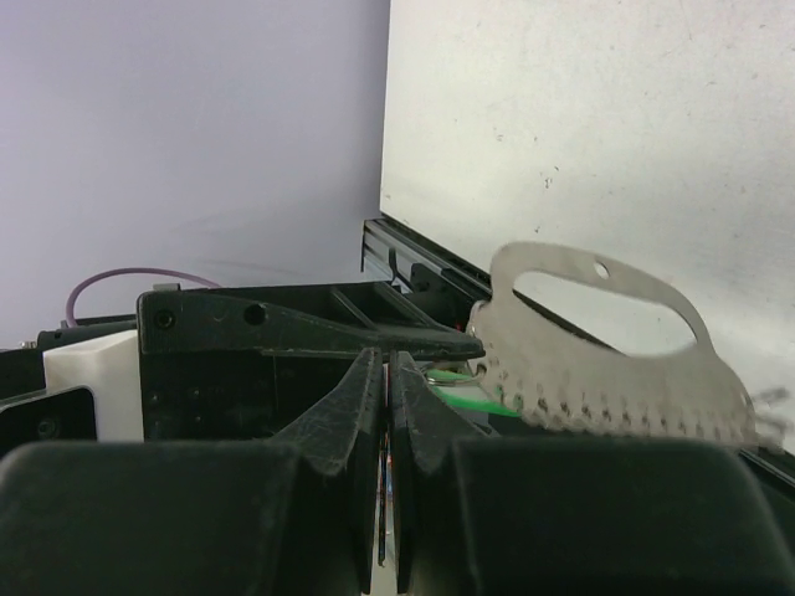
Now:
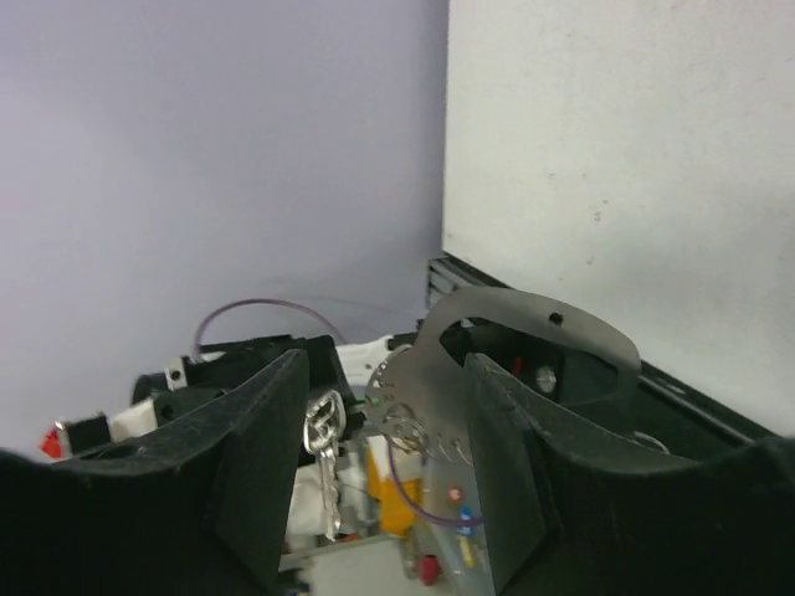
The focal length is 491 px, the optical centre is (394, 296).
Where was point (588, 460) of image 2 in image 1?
on the gripper
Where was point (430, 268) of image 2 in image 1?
[365, 229]
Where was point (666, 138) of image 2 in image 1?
[625, 103]
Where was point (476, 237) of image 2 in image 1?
[416, 198]
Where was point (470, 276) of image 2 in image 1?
[407, 239]
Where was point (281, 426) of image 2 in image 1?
on the gripper
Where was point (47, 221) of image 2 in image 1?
out of view
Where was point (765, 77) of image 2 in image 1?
[734, 43]
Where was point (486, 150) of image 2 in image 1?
[430, 106]
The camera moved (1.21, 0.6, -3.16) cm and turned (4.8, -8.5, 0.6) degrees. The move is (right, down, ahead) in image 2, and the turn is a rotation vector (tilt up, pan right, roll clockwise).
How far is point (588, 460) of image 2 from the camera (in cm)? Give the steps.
Match in image 1: it moves with the camera, so can't triangulate
Estimated depth ~ 6.4 cm
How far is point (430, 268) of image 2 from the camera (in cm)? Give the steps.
Match in image 1: (365, 229)
Lens distortion: small
With the camera's turn undone = (365, 229) rotated by (-4.8, 8.5, -0.6) degrees = (437, 270)
Shift in x = 437 - 430 = 7 px, too small to triangulate
Estimated depth ~ 85.6 cm
